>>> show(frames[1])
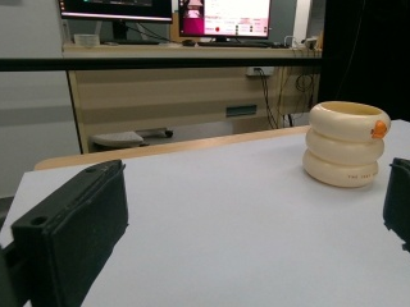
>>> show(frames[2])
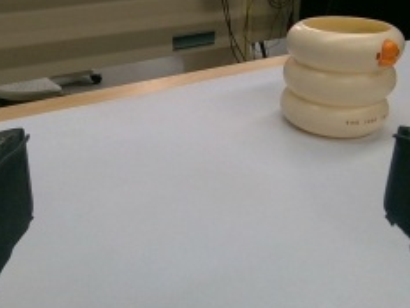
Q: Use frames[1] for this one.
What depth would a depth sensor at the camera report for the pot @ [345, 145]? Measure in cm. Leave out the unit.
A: 34.8
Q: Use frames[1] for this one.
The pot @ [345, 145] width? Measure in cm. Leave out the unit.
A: 10.0
